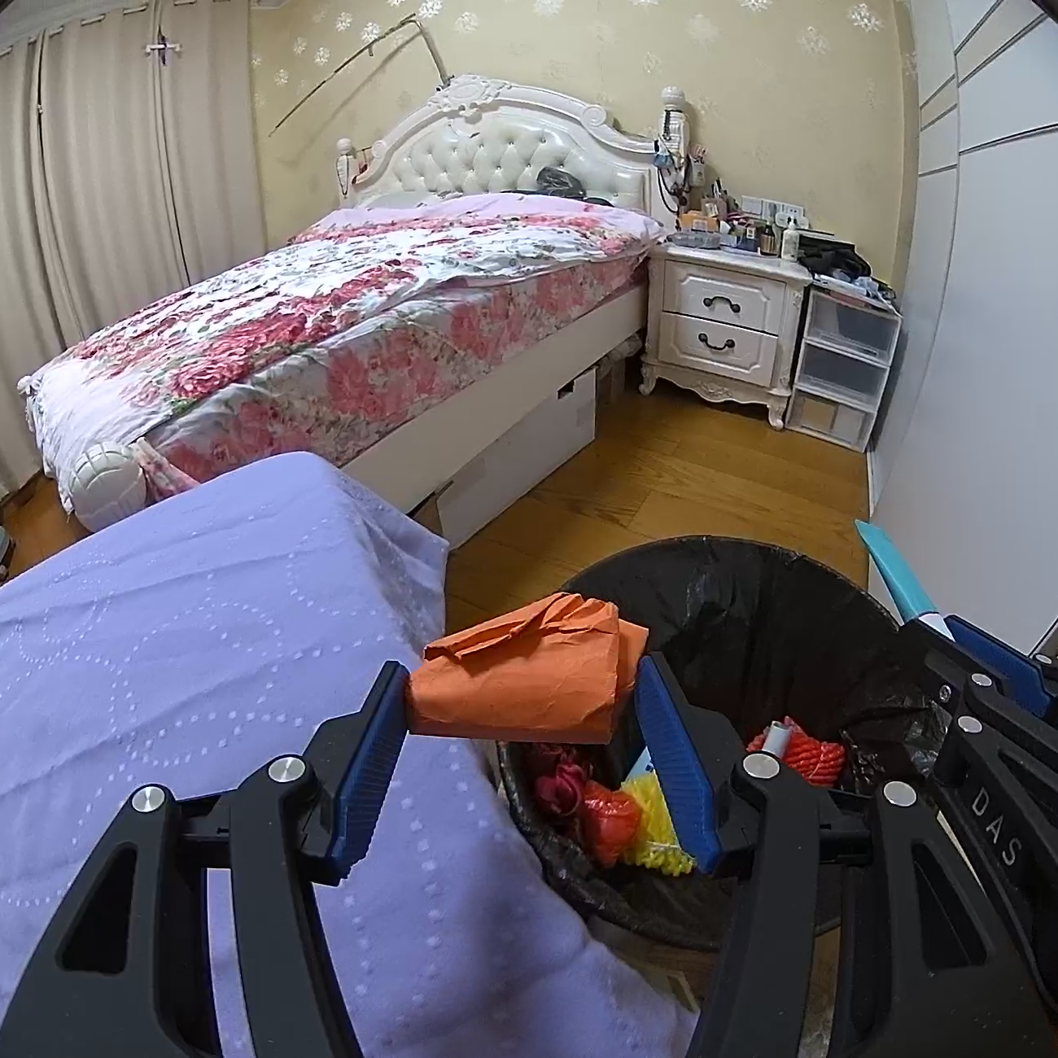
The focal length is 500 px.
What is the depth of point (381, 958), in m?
0.11
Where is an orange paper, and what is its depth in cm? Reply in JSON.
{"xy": [548, 670], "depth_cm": 11.1}
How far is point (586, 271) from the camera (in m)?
1.14
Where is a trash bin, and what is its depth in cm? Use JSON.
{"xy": [761, 633], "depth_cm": 33.8}
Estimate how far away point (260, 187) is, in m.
2.20
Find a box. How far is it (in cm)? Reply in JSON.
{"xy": [557, 427], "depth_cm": 133.2}
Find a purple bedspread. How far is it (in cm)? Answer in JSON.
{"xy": [182, 648], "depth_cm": 19.7}
